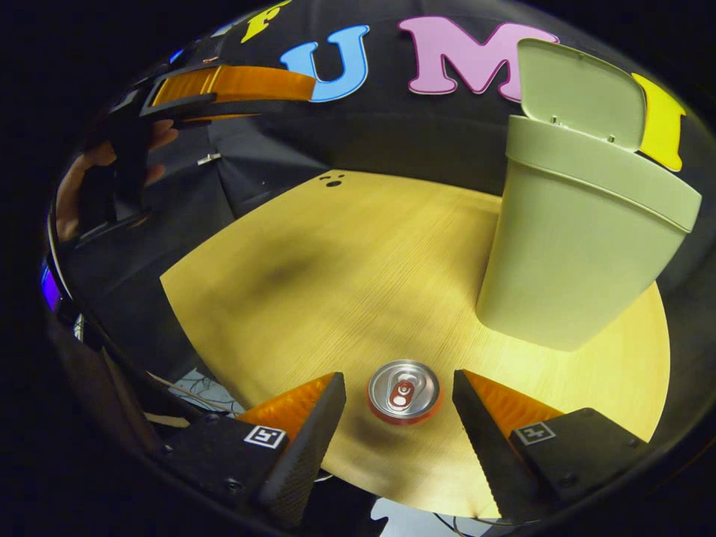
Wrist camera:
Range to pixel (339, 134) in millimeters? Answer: 709
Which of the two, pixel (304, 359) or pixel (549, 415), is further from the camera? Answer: pixel (304, 359)
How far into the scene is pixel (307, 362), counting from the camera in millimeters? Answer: 305
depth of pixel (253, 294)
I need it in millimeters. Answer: 433
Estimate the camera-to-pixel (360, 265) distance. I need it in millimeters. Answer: 447
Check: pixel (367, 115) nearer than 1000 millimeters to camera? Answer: yep
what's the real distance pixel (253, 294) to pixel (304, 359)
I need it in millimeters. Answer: 197
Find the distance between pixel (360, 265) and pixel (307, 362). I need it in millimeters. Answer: 222
